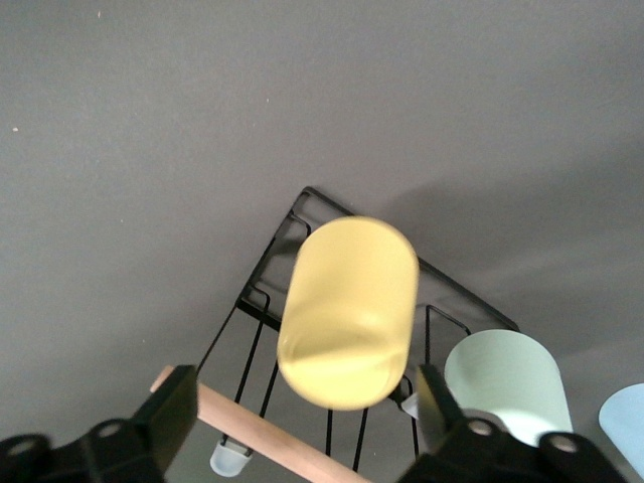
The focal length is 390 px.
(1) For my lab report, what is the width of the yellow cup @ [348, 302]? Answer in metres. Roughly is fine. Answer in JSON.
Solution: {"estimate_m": 0.07}
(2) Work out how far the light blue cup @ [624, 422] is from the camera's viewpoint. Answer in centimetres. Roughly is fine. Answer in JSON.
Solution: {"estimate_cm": 34}
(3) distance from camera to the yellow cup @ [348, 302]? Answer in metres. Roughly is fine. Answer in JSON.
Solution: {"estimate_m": 0.18}
